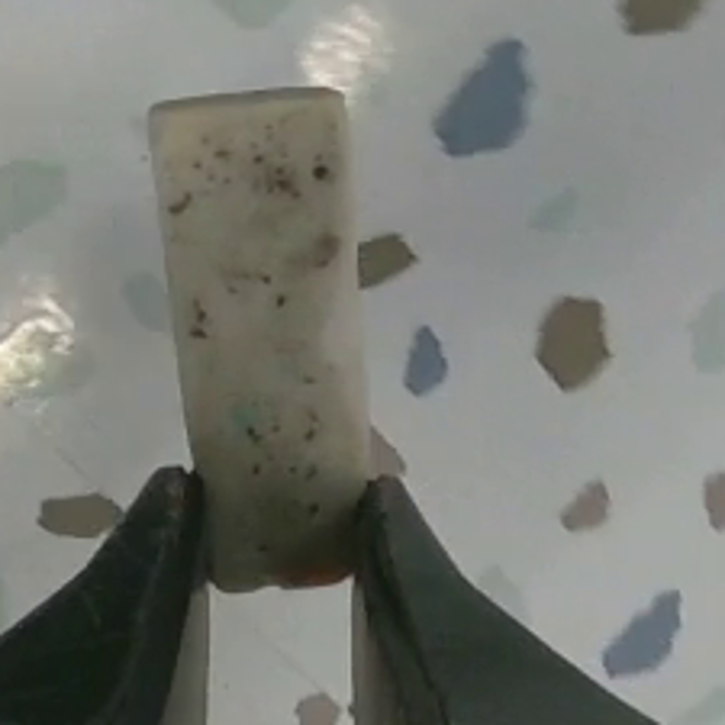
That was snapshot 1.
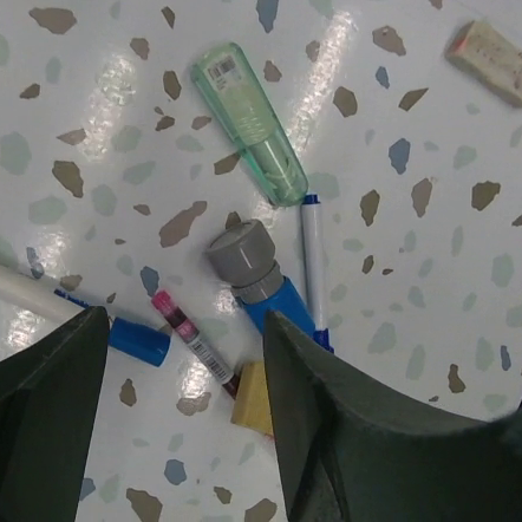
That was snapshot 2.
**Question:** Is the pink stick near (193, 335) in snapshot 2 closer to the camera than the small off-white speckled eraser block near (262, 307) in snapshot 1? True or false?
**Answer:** False.

